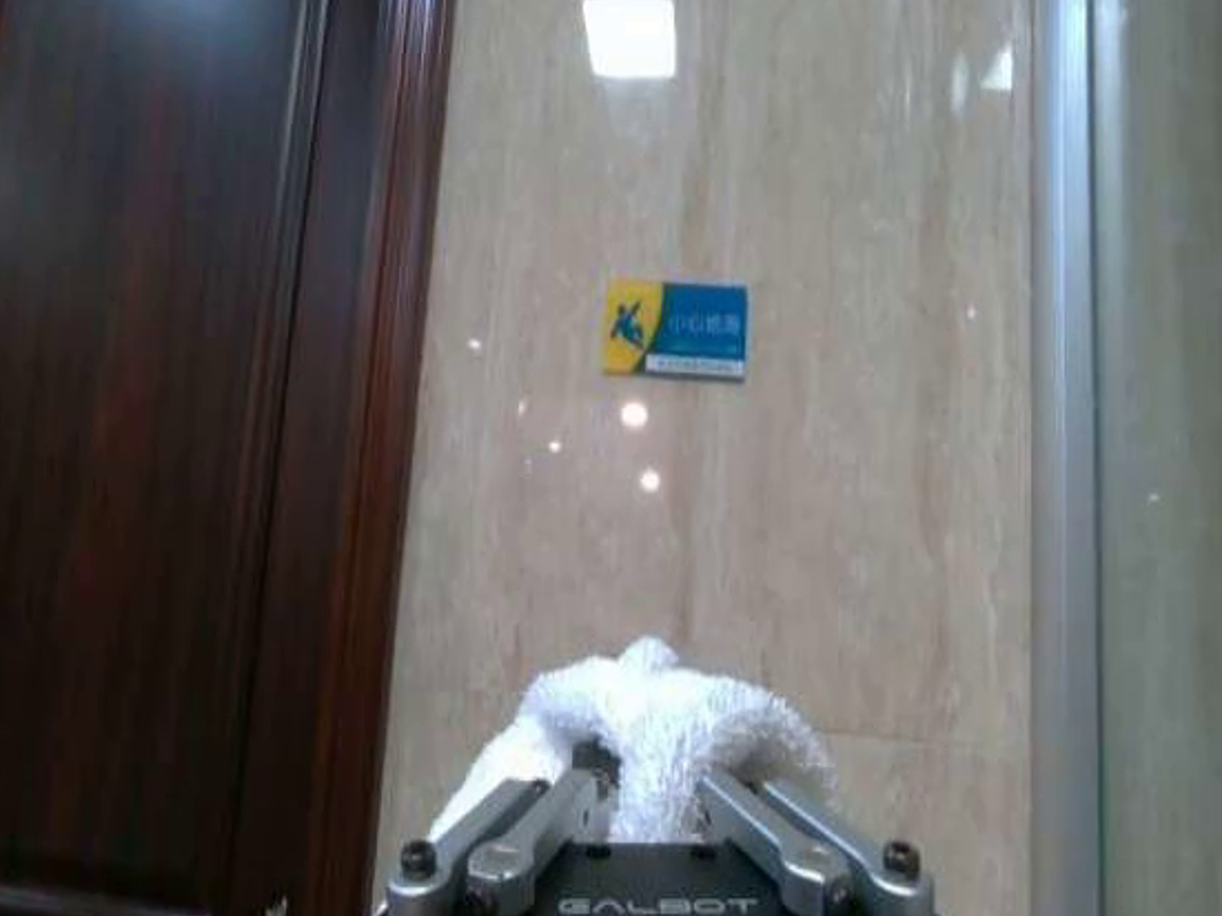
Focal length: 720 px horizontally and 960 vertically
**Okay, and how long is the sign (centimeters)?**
Approximately 12.2 cm

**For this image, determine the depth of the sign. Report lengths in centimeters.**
Approximately 62.3 cm

